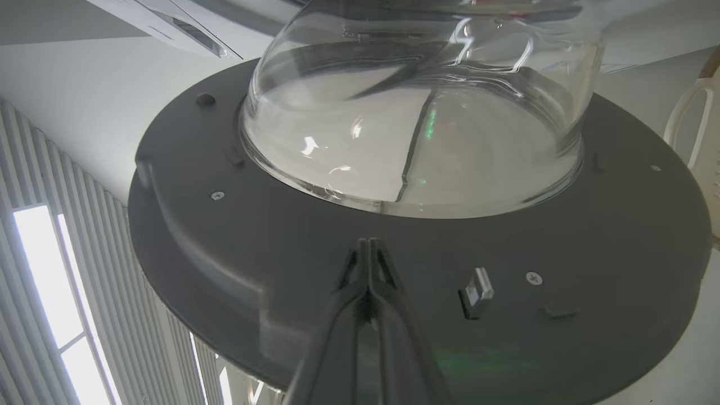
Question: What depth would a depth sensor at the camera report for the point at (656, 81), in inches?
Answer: 18.9

